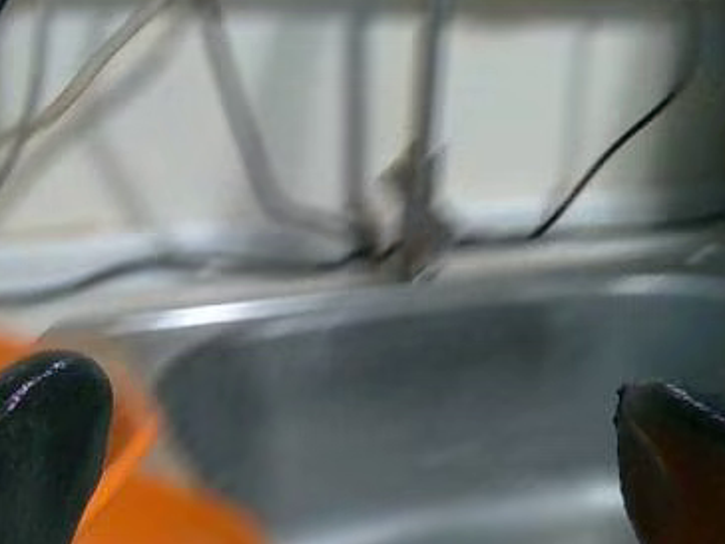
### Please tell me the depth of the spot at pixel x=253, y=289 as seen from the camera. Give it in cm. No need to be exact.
I'd say 53 cm.

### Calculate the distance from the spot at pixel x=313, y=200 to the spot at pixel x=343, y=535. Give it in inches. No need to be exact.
Just about 9 in.

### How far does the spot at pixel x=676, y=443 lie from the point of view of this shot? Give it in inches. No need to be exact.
The depth is 4 in.

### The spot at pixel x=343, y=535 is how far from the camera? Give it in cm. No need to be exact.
Approximately 53 cm.

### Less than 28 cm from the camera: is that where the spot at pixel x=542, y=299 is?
No

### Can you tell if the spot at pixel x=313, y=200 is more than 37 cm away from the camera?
Yes

